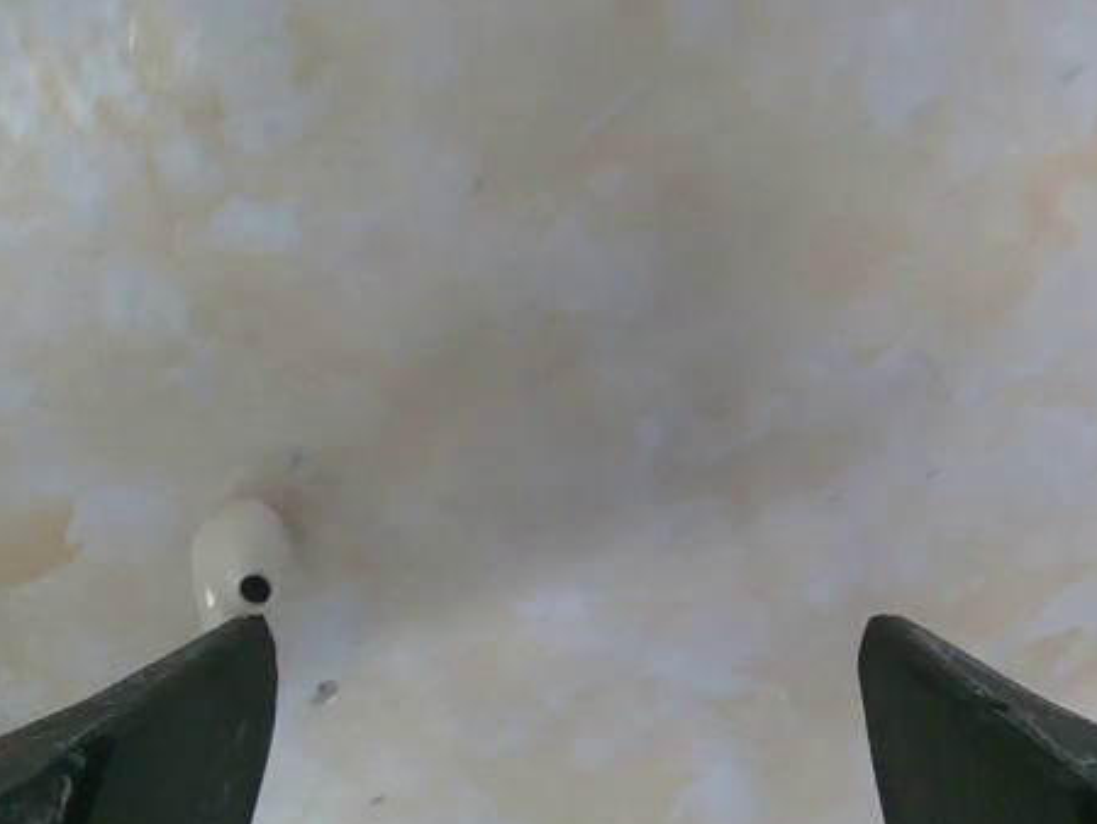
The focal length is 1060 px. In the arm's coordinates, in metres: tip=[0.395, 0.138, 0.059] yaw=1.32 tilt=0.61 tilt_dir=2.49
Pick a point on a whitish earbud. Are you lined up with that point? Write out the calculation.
Whitish earbud: at (240, 539)
Where the gripper would land, going straight down: (506, 531)
Error right in the picture ≈ -0.046 m
Error up in the picture ≈ 0.002 m
Picture right, in the arm's axes = (cos(yaw), sin(yaw)) = (cos(1.32), sin(1.32)) = (0.248, 0.969)
Picture up, in the arm's axes = (-sin(yaw), cos(yaw)) = (-0.969, 0.248)
Move = error right × picture right + error up × picture up = -0.046 × (0.248, 0.969) + 0.002 × (-0.969, 0.248) = (-0.013, -0.044) m
Goal = tip + move = (0.395, 0.138) + (-0.013, -0.044) = (0.382, 0.094) m
Length of the move = √((-0.013)² + (-0.044)²) = 0.046 m
Lined up (within 0.02 m)? 0.046 ≥ 0.02, so no
